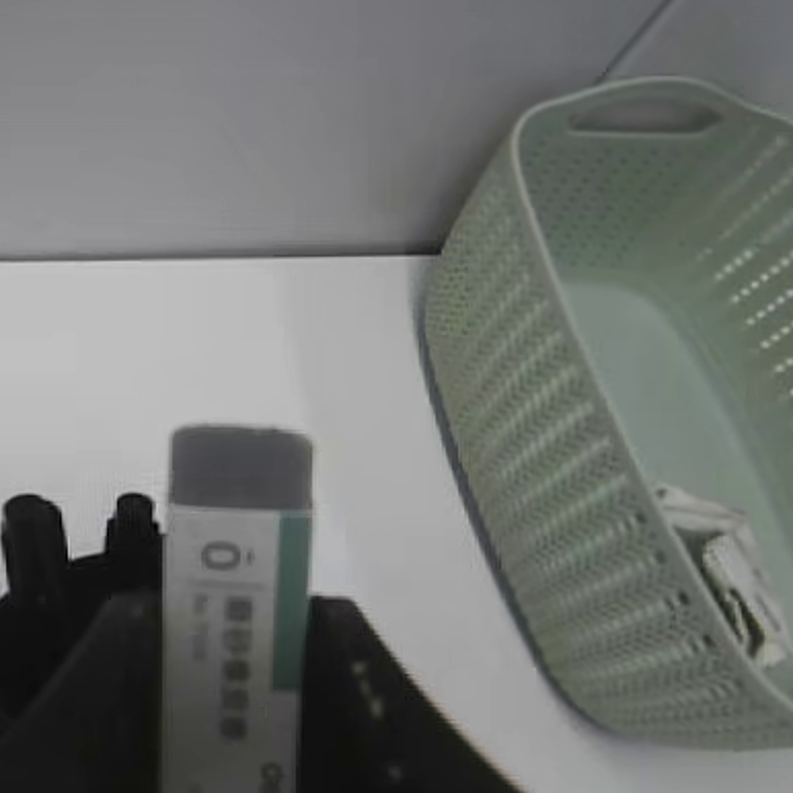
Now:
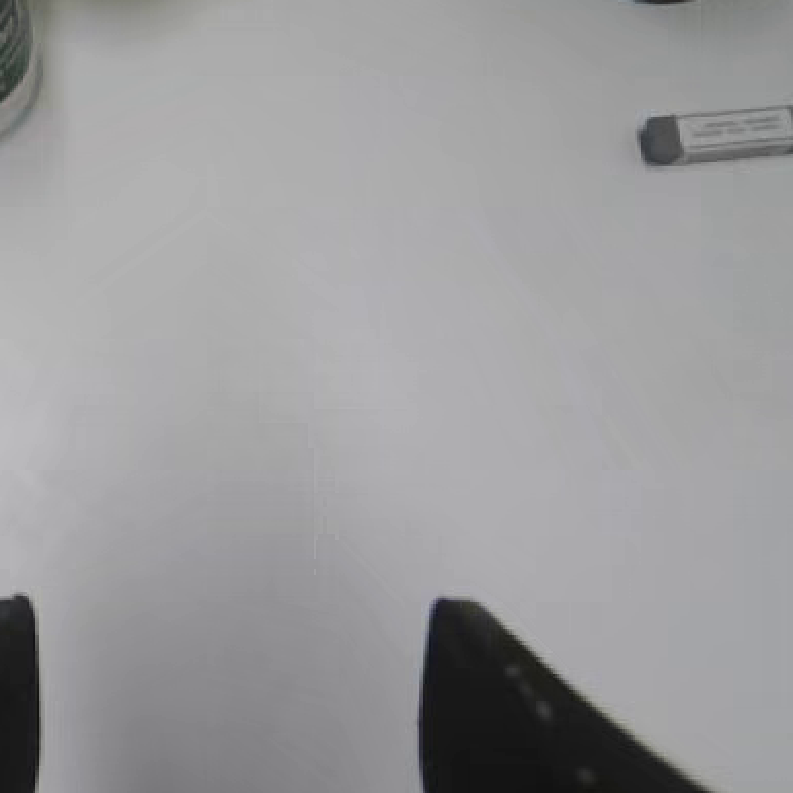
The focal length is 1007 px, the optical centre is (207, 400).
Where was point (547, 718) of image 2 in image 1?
on the gripper
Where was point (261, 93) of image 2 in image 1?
out of view
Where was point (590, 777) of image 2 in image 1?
on the gripper
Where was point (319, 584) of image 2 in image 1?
out of view
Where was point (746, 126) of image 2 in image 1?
out of view
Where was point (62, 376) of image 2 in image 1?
out of view
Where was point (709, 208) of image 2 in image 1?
out of view
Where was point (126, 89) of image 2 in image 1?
out of view
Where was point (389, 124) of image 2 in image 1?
out of view
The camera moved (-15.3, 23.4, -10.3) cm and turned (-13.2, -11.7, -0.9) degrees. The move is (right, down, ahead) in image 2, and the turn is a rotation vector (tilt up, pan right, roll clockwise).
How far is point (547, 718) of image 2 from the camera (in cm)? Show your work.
In image 1: it moves with the camera, so can't triangulate
Estimated depth ≈ 8.9 cm
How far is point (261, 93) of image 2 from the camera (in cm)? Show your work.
In image 1: out of view, so can't triangulate
Estimated depth ≈ 35.8 cm
